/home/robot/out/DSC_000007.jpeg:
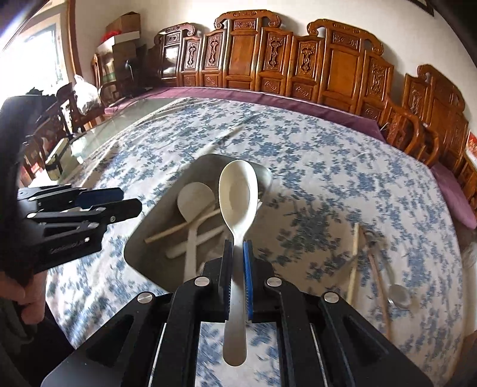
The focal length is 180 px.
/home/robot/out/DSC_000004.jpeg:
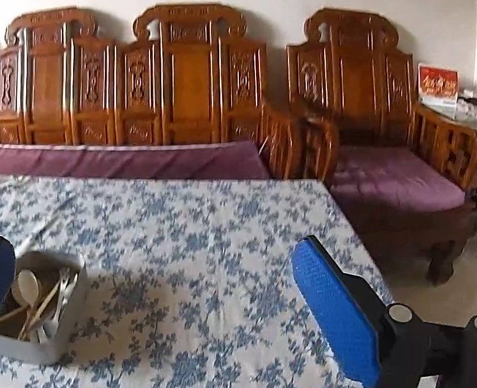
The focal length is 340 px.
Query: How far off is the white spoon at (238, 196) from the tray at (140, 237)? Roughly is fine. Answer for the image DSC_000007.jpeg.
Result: My estimate is 14cm.
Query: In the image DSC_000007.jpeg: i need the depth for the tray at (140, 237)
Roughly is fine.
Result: It's 20cm away.
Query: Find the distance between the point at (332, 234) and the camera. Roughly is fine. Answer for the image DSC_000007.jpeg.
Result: Looks like 25cm.
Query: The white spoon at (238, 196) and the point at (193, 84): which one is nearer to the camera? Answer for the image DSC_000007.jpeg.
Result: The white spoon at (238, 196) is the nearer one.
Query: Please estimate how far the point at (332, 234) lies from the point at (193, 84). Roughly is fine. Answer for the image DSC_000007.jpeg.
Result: It comes to 154cm.
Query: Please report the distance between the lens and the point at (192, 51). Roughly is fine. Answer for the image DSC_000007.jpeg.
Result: It's about 111cm away.
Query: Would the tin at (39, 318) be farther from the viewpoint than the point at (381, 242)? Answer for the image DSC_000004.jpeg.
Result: nope
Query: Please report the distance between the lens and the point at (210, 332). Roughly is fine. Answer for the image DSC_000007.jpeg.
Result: About 16cm from the camera.
